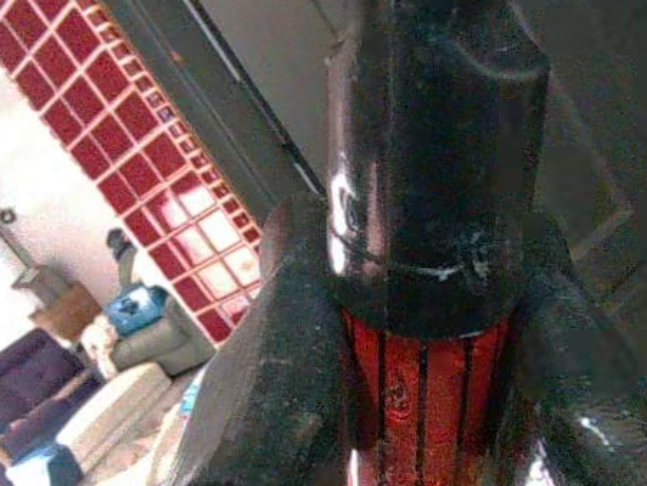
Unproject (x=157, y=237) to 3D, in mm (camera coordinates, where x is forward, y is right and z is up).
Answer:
(689, -190, 7)

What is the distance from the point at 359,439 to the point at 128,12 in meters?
0.70

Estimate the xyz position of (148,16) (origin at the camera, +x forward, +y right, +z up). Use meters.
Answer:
(0.691, -0.205, 0.267)

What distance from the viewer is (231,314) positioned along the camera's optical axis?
67.8cm

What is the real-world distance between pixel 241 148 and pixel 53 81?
22.6 centimetres

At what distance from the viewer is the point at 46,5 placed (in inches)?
25.81

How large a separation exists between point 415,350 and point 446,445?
1.8 cm

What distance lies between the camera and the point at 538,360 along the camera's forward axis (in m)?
0.06

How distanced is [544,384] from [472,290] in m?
0.01

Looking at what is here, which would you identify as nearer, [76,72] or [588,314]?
[588,314]

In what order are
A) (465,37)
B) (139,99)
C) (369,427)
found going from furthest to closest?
(139,99)
(369,427)
(465,37)

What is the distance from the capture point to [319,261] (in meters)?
0.07

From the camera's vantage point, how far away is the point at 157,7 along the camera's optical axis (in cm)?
70.3

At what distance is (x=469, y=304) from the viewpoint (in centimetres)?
6.2

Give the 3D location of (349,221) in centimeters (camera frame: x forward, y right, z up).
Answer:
(6.3, 0.3, 0.2)

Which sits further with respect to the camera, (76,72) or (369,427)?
(76,72)

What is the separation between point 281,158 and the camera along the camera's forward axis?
0.74 m

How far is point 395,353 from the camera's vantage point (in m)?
0.07

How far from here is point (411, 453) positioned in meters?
0.08

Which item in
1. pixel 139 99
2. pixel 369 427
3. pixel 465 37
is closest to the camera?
pixel 465 37

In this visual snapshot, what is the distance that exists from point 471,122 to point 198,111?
661 millimetres

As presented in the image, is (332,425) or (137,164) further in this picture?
(137,164)
